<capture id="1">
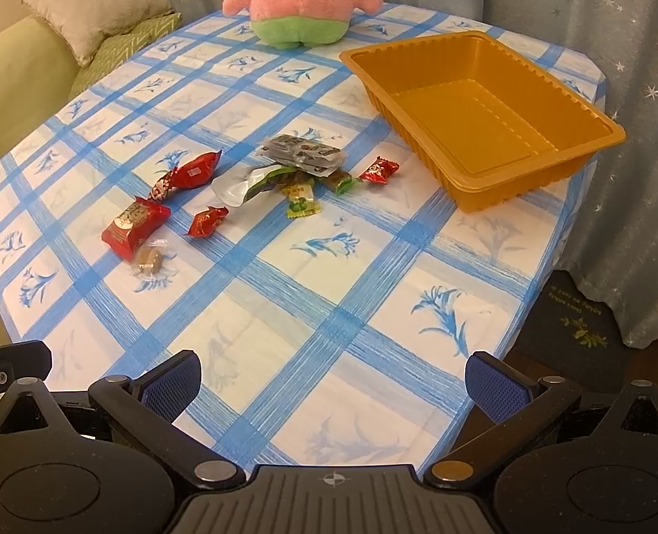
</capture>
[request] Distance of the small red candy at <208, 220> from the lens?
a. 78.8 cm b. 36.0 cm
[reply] b. 36.0 cm
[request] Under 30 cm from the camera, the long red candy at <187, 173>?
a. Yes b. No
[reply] b. No
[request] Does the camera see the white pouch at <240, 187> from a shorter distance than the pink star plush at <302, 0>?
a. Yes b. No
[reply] a. Yes
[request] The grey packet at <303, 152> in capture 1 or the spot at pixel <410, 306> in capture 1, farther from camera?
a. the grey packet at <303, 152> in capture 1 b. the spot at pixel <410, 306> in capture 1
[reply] a. the grey packet at <303, 152> in capture 1
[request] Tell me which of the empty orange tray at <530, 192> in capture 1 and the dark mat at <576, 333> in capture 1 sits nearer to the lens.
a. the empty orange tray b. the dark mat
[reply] a. the empty orange tray
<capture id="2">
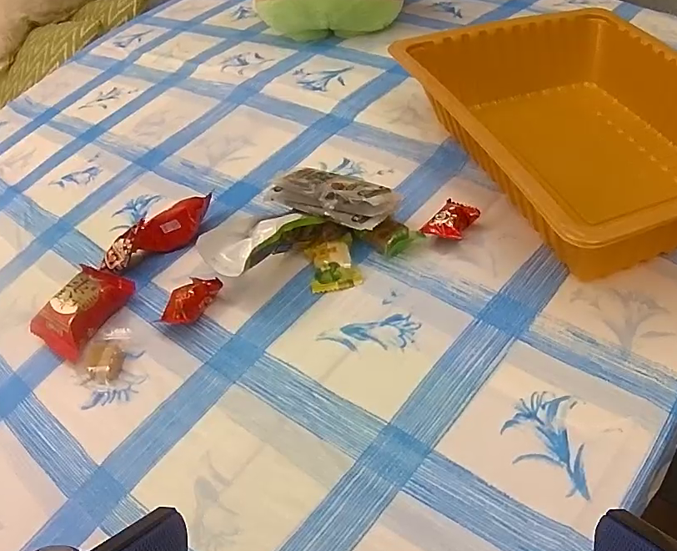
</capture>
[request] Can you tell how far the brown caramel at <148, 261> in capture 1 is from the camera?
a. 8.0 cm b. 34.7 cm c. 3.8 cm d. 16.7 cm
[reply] b. 34.7 cm
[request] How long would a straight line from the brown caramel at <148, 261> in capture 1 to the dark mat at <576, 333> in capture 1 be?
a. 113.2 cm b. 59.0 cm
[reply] a. 113.2 cm
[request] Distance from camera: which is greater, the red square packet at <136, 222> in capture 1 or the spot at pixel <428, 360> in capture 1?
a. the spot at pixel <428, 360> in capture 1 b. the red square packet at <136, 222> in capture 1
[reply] b. the red square packet at <136, 222> in capture 1
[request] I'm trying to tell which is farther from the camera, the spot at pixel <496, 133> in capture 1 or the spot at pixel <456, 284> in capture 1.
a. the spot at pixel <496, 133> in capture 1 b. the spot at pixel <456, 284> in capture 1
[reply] a. the spot at pixel <496, 133> in capture 1
